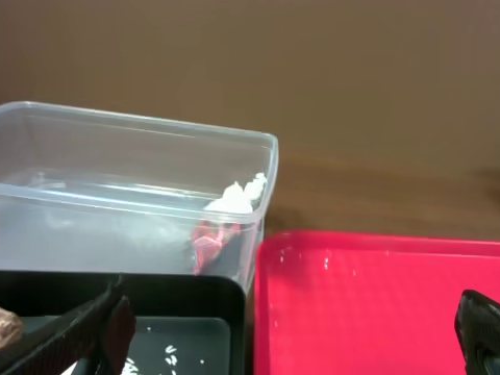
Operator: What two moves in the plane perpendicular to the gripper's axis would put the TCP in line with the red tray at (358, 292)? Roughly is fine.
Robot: right 0.06 metres, down 0.17 metres
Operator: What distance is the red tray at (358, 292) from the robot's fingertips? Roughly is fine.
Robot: 0.26 metres
